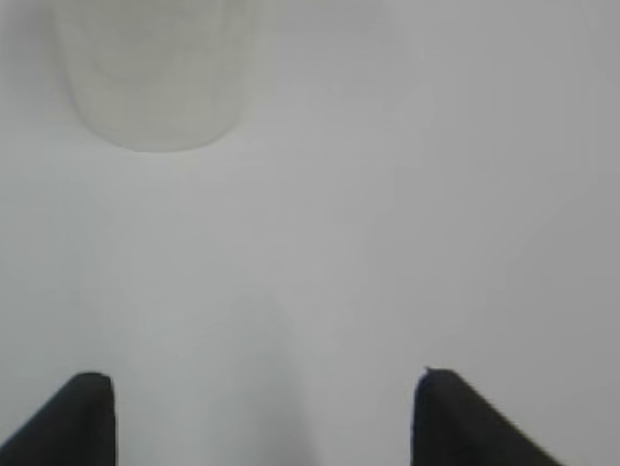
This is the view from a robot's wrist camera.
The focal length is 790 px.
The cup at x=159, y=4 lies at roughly 18.4cm from the camera.
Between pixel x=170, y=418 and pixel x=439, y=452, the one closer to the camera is pixel x=439, y=452.
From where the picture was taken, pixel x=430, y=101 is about 25.9cm away.
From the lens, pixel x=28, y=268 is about 19.6cm away.
